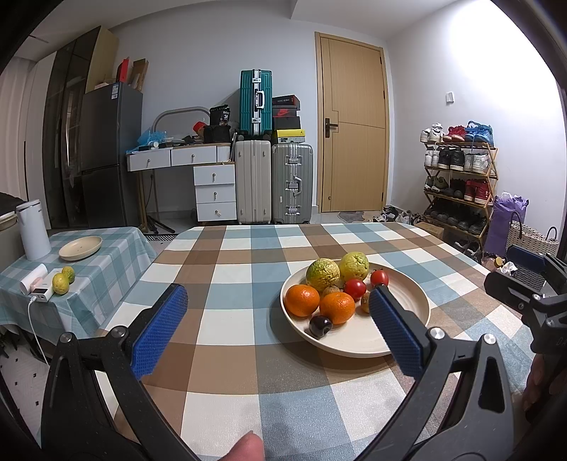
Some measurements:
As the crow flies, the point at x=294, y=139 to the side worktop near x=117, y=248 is 1.7 m.
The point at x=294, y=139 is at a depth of 1.9 m.
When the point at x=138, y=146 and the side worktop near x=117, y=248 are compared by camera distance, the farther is the point at x=138, y=146.
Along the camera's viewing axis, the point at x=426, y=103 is 1.8 m out.
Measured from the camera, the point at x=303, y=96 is 2.2 m away.
